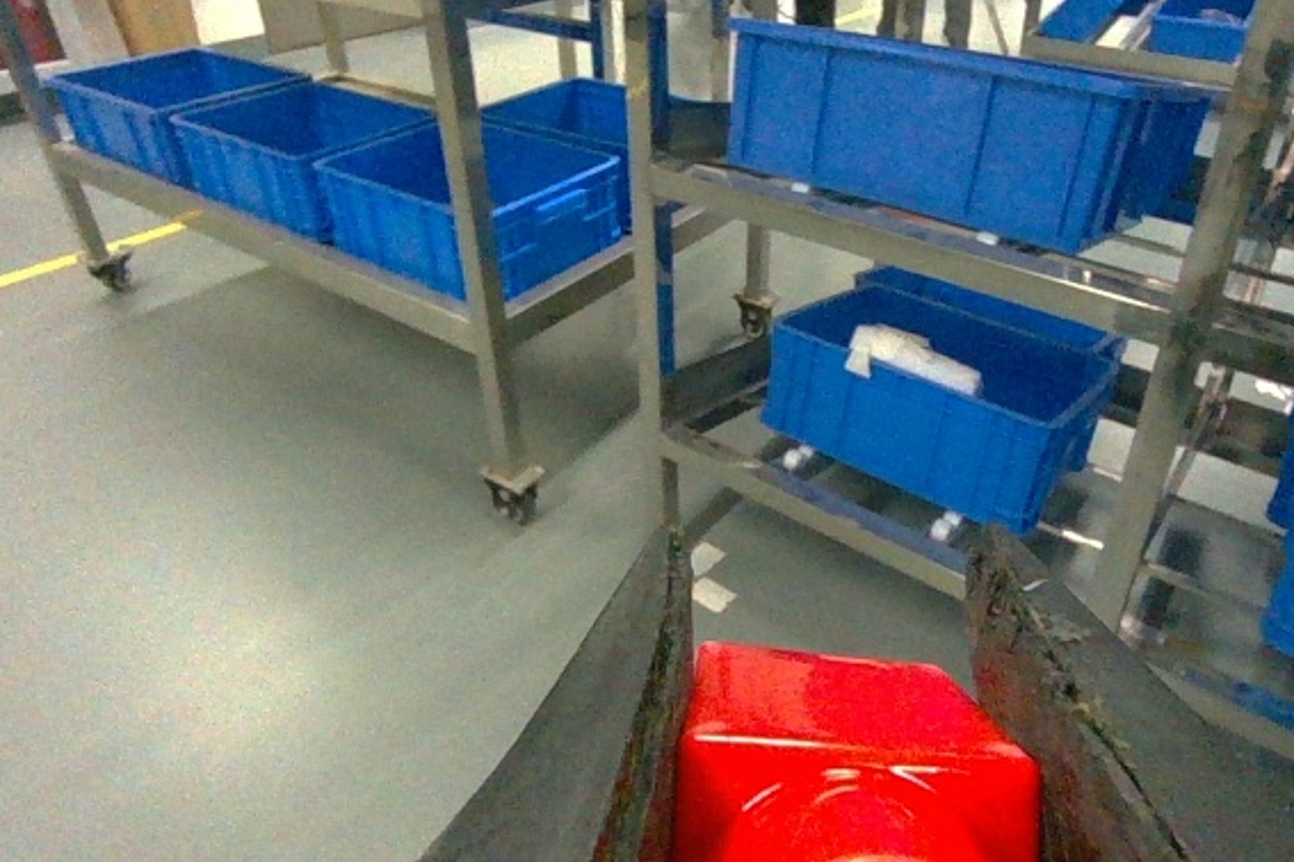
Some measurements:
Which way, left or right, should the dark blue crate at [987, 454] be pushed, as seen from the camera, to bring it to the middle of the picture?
left
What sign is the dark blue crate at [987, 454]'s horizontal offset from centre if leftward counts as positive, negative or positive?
negative
